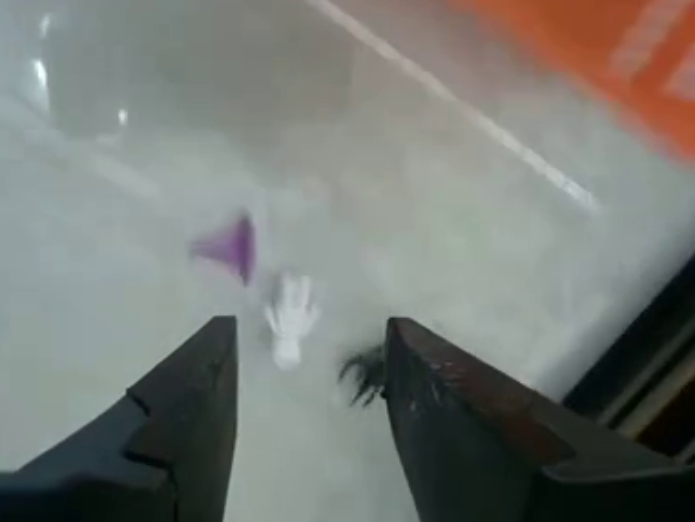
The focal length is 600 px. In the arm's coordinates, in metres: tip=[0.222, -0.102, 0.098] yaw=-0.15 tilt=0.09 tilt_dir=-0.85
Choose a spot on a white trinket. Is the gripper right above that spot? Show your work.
White trinket: at (290, 320)
Going straight down, the gripper lands at: (280, 179)
Offset right in the picture ≈ 0.005 m
Offset up in the picture ≈ -0.057 m
Picture right, in the arm's axes = (cos(yaw), sin(yaw)) = (cos(-0.15), sin(-0.15)) = (0.989, -0.149)
Picture up, in the arm's axes = (-sin(yaw), cos(yaw)) = (0.149, 0.989)
Move = offset right · picture right + offset up · picture up = 0.005 · (0.989, -0.149) + (-0.057) · (0.149, 0.989) = (-0.004, -0.057) m
New position = tip + move = (0.222, -0.102) + (-0.004, -0.057) = (0.218, -0.159) m
Length of the move = √((-0.004)² + (-0.057)²) = 0.057 m
Lined up (within 0.02 m)? 0.057 ≥ 0.02, so no
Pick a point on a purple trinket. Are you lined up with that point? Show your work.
Purple trinket: at (227, 245)
Going straight down, the gripper lands at: (280, 179)
Offset right in the picture ≈ -0.019 m
Offset up in the picture ≈ -0.024 m
Picture right, in the arm's axes = (cos(yaw), sin(yaw)) = (cos(-0.15), sin(-0.15)) = (0.989, -0.149)
Picture up, in the arm's axes = (-sin(yaw), cos(yaw)) = (0.149, 0.989)
Move = offset right · picture right + offset up · picture up = -0.019 · (0.989, -0.149) + (-0.024) · (0.149, 0.989) = (-0.022, -0.021) m
New position = tip + move = (0.222, -0.102) + (-0.022, -0.021) = (0.200, -0.123) m
Length of the move = √((-0.022)² + (-0.021)²) = 0.030 m
Lined up (within 0.02 m)? 0.030 ≥ 0.02, so no
